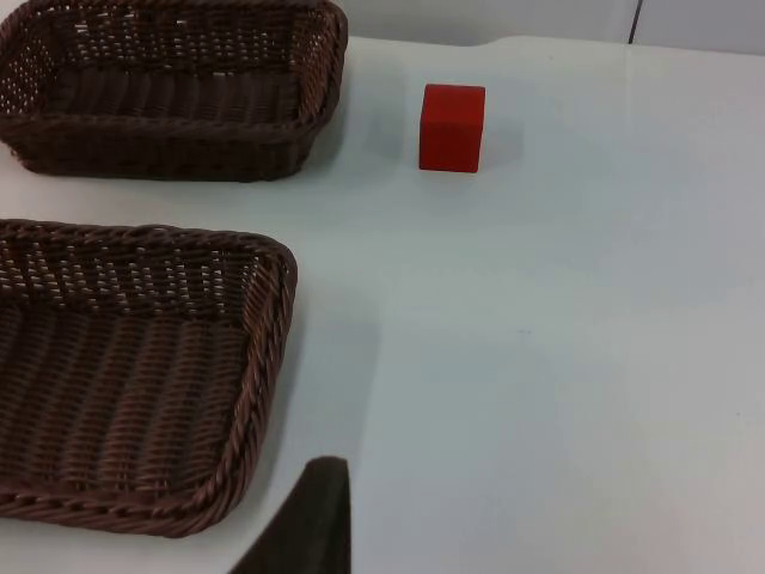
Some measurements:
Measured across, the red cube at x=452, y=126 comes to 4.9 centimeters.
